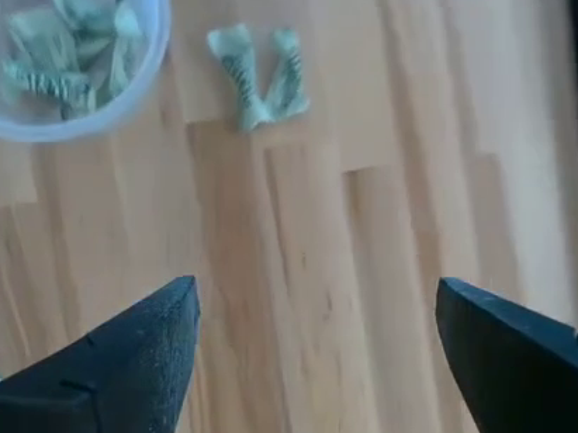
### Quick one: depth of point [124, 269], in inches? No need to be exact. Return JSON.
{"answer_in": 10}

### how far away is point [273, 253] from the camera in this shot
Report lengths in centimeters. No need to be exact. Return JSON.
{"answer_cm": 29}

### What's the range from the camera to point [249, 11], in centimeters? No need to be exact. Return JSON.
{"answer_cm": 28}

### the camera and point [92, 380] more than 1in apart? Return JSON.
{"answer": true}

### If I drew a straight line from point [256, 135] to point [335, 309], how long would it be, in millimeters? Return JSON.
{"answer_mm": 122}

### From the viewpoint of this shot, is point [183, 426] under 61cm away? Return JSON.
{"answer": true}

